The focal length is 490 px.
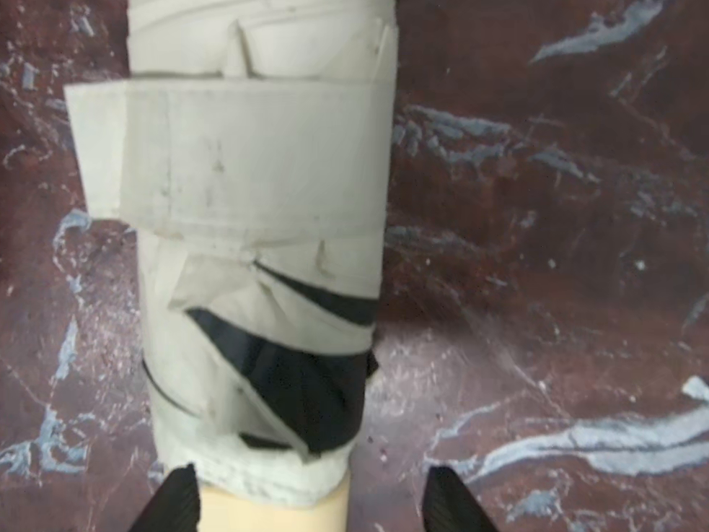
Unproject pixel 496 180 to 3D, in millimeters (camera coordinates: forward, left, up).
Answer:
(140, -39, 23)

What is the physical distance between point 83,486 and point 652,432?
18.5 centimetres

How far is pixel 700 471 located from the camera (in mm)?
161

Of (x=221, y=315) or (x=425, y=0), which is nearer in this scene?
(x=221, y=315)

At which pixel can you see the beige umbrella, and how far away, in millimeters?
(263, 164), 95 millimeters

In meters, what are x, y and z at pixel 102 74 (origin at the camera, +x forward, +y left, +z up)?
(0.134, 0.076, 0.053)

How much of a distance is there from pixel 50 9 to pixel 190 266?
0.09 metres

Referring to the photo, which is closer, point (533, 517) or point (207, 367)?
point (207, 367)

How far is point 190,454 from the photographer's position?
122mm

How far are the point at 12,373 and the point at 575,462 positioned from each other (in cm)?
18.4

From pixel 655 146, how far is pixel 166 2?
0.13 meters

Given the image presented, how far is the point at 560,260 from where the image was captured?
0.15 meters

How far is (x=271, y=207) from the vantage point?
98 millimetres

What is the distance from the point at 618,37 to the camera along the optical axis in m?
0.13

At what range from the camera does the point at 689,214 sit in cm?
14.2

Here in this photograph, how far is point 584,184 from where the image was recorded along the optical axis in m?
0.14

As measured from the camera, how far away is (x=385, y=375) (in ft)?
0.51
